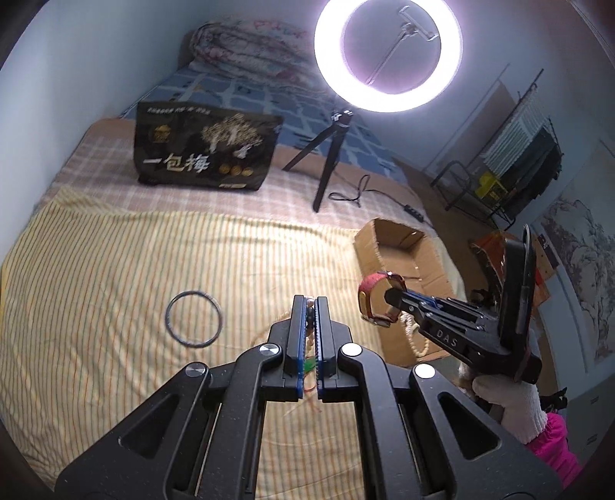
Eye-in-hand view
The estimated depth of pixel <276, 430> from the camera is 20.7 centimetres.
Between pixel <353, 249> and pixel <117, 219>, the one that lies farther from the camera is pixel <353, 249>.
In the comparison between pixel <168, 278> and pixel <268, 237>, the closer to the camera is pixel <168, 278>.
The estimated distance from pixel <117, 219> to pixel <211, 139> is 19.0 centimetres.
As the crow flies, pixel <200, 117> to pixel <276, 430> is 42.3 centimetres.
